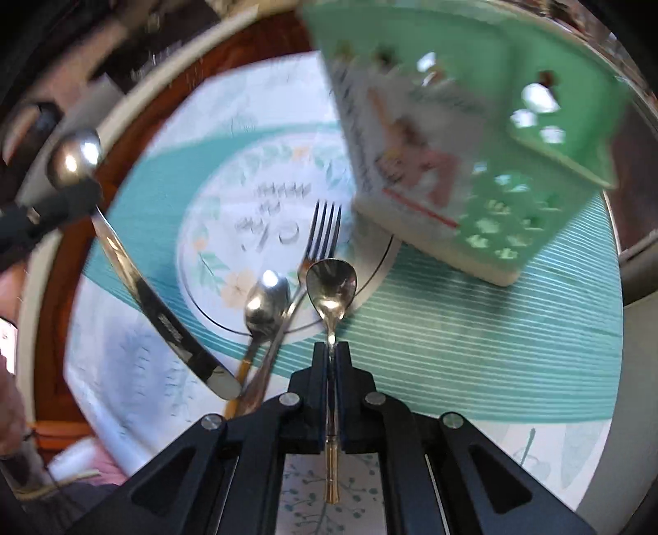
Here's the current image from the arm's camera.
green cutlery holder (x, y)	(473,136)
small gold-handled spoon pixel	(331,288)
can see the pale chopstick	No
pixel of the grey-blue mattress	Grey-blue mattress not found
